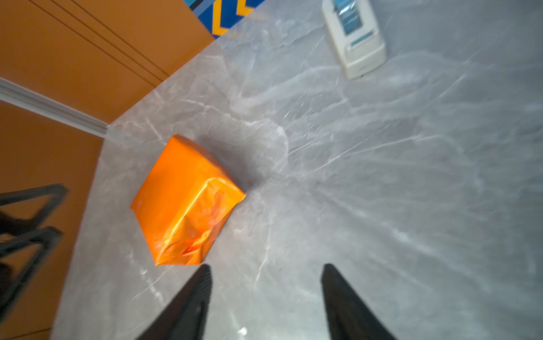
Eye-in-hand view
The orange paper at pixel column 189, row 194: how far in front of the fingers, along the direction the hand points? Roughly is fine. 15 cm
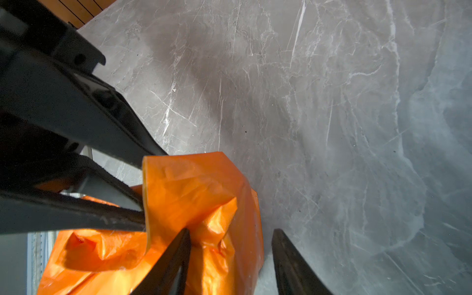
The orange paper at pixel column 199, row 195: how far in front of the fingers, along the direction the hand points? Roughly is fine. 1 cm
